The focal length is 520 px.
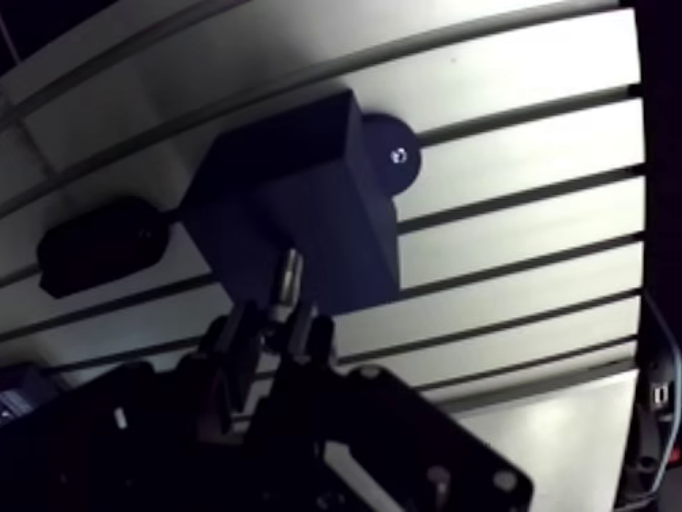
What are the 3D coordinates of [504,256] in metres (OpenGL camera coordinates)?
(0.098, 0.000, -0.304)

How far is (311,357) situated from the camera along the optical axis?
14.0 centimetres

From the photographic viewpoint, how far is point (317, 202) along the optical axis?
0.202m

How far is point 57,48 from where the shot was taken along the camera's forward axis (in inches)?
8.98

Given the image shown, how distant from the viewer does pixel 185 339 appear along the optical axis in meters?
0.369

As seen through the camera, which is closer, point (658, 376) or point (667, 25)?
point (658, 376)

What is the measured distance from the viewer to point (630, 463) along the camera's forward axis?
464 millimetres

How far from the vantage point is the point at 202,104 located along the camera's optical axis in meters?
0.250

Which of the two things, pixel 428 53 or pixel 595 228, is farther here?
pixel 595 228

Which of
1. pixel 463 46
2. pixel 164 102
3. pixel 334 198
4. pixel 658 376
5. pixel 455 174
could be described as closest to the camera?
pixel 334 198

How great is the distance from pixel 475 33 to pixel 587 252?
0.516ft

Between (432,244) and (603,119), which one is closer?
(603,119)

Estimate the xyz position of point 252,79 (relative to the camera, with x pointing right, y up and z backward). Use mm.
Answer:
(-43, 86, -241)

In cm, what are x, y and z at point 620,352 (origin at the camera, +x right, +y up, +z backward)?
(21.5, -7.4, -35.7)

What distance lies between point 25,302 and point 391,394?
13.69 inches

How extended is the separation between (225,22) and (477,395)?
1.057 ft

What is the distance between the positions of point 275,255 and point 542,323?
0.210 metres

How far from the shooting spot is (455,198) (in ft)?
0.920

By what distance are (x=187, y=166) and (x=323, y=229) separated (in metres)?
0.108

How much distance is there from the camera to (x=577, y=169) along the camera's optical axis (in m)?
0.263

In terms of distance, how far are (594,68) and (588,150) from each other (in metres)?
0.048

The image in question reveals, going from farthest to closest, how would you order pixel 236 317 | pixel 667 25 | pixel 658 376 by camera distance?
1. pixel 667 25
2. pixel 658 376
3. pixel 236 317

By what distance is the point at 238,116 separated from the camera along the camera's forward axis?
25.5 centimetres
